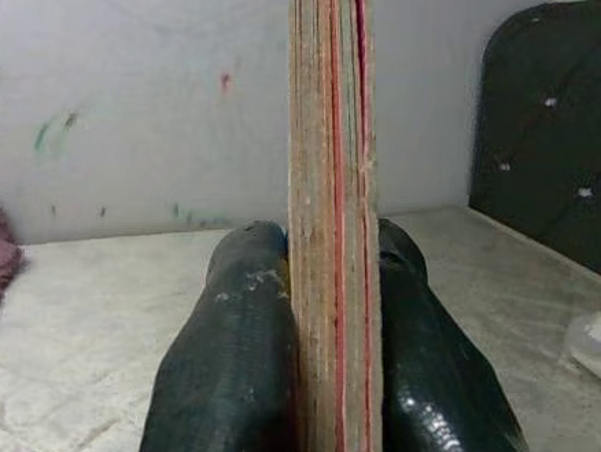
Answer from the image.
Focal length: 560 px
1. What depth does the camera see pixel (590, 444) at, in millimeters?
746 mm
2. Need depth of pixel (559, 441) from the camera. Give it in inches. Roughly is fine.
29 in
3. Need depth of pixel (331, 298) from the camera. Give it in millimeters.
67 mm
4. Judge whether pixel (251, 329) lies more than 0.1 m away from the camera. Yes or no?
No
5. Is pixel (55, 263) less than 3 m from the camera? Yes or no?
Yes
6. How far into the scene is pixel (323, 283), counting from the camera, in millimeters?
69 mm
